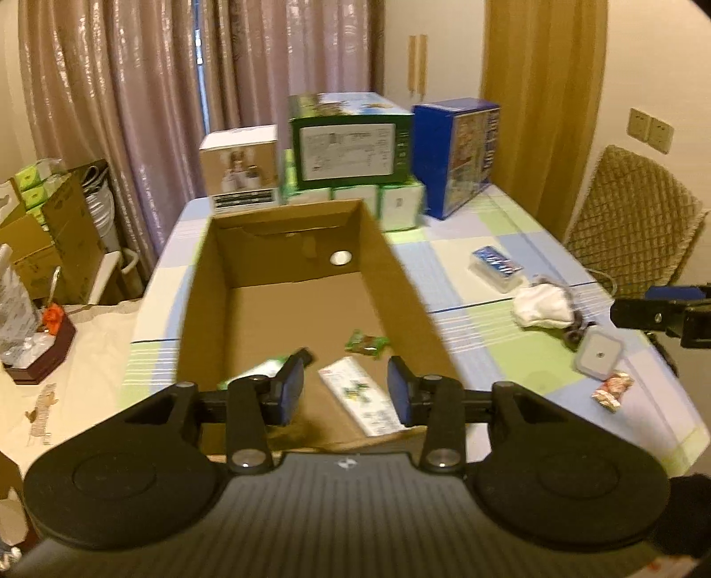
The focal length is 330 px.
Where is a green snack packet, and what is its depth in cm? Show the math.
Position in the image: (367, 345)
Edge pixels: (349, 340), (384, 349)
Span in pixels = √((384 − 349)² + (349 − 340)²) = 36 px
Physical span ≈ 4.6 cm
Distance from the camera = focal length × physical span ÷ span in pixels = 330 × 4.6 ÷ 36 = 42.2 cm
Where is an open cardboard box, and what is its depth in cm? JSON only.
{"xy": [202, 311], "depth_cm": 33.2}
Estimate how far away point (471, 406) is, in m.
0.09
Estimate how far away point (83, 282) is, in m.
0.92
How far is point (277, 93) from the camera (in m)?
1.30
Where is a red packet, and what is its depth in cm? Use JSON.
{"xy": [613, 391], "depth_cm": 31.0}
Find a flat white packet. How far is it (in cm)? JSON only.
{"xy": [360, 396], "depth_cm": 32.6}
